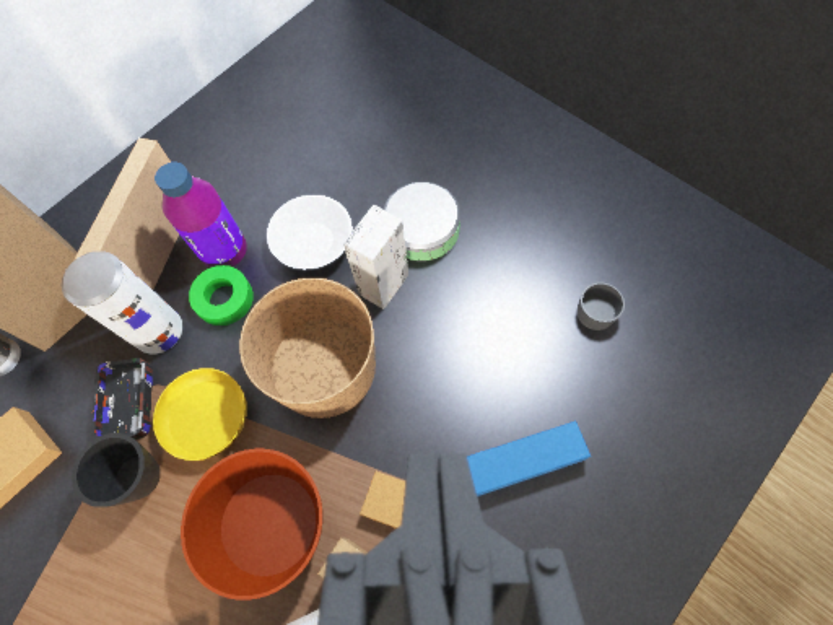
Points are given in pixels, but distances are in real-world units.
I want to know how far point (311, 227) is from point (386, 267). 5.6 in
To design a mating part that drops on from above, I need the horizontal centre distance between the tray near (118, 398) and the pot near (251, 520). 7.8 in
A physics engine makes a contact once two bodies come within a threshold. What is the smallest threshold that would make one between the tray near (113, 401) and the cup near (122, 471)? 0.5 in
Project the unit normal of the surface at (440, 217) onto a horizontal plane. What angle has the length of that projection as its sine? 0°
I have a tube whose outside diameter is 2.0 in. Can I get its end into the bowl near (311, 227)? yep
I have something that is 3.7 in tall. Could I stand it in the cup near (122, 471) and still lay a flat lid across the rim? nope
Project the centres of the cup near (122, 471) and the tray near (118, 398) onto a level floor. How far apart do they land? 3.1 in
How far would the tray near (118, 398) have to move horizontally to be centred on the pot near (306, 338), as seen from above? 8.0 in
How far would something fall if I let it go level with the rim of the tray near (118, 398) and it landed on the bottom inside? 0.5 in
